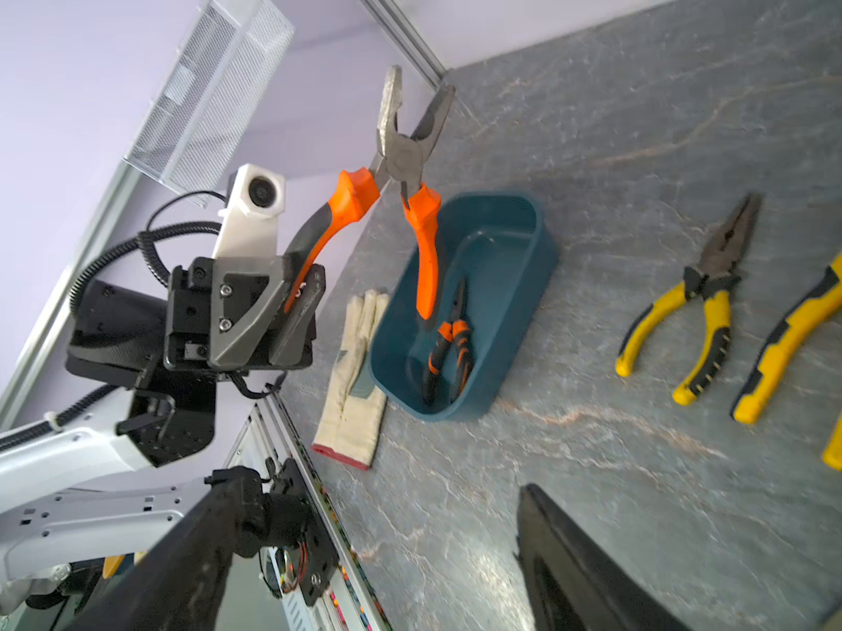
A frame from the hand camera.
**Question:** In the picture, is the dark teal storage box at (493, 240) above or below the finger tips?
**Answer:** above

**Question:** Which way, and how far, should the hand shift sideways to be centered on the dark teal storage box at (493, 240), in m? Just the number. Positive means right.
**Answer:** +0.152

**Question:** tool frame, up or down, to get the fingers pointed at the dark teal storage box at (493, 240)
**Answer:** down

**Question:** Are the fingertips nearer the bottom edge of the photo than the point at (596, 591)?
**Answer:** no

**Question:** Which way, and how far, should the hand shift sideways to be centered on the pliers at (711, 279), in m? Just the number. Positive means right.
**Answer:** +0.256

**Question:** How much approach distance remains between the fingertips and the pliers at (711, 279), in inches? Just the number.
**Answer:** 7.4

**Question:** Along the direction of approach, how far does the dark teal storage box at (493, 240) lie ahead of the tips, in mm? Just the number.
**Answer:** 377

